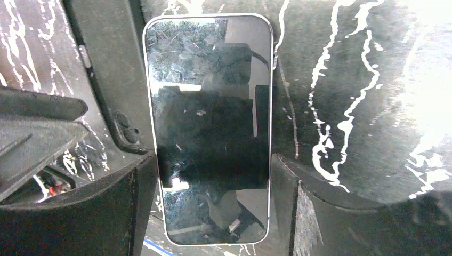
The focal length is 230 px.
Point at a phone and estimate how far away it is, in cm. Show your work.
Location: (209, 50)
Edges: (152, 131), (270, 128)
Span in pixels = √((270 - 152)² + (131 - 128)²) = 118 px
True span ≈ 7.1 cm
Depth = focal length × true span / span in pixels = 230 × 7.1 / 118 = 13.8 cm
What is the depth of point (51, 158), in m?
0.17
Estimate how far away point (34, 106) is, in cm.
19.8
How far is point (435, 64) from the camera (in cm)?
10.6
